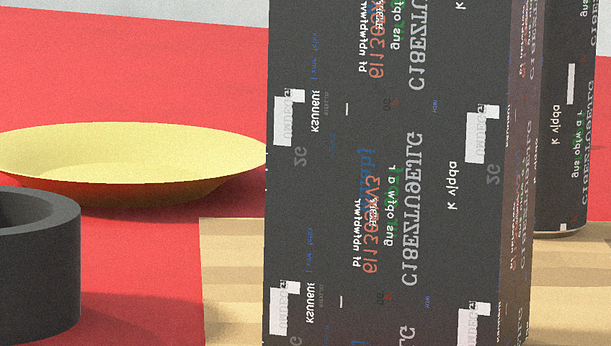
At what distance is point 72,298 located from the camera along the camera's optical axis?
89.4cm

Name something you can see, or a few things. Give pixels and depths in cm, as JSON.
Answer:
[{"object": "plate", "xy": [127, 161], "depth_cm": 121.2}]

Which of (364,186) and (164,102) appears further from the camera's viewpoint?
(164,102)

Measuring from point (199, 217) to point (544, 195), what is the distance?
0.18 meters

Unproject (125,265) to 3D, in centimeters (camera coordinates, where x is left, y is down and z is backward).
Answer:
(8.7, 4.5, -99.9)

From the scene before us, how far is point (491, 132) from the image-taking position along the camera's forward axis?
0.81 meters

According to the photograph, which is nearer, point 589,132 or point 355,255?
point 355,255

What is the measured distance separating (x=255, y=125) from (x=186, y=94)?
0.393 ft

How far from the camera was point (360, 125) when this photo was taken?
82.7 cm

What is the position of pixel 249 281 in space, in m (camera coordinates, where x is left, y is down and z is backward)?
(0.026, 0.051, -0.968)

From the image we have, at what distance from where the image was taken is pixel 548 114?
3.428ft

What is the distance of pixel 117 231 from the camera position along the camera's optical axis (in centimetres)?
106.6

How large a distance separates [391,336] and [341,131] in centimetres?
8.6

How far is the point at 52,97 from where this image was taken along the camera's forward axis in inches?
56.45

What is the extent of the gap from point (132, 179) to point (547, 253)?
258 millimetres

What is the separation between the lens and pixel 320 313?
848 mm

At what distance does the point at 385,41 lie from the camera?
81.7 cm

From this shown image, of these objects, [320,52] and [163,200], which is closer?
[320,52]
